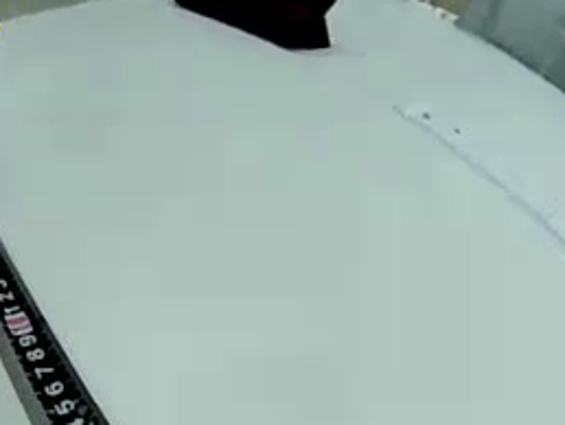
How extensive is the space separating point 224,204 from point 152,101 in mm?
136

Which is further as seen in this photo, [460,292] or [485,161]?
[485,161]

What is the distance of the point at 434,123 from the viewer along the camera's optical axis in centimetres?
44.1

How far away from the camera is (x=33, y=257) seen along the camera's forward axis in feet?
0.722

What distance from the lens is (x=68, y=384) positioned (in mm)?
165

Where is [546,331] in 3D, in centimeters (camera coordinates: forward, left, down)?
(26.8, -18.1, 6.8)

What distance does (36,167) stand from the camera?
0.275 meters

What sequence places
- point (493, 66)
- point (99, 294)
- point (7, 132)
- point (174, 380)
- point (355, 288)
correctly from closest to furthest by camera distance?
point (174, 380), point (99, 294), point (355, 288), point (7, 132), point (493, 66)

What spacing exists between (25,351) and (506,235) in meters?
0.333

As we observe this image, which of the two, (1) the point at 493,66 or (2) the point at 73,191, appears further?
(1) the point at 493,66

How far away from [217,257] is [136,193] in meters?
0.069

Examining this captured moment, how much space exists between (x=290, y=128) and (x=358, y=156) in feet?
0.189

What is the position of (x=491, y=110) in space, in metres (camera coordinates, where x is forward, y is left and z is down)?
(0.523, -0.260, -0.131)

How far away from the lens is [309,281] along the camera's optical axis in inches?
9.83

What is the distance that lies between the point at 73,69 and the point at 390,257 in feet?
1.063

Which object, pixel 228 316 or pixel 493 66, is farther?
pixel 493 66

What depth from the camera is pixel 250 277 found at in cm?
24.2

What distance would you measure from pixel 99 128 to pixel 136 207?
3.73 inches

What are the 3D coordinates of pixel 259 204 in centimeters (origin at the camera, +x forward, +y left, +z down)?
(28.8, 1.4, -0.5)

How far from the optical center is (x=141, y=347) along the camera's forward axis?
19.6 centimetres

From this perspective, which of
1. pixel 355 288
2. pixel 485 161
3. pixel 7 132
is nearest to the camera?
pixel 355 288

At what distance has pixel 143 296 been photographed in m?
0.217

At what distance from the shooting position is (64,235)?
236 mm
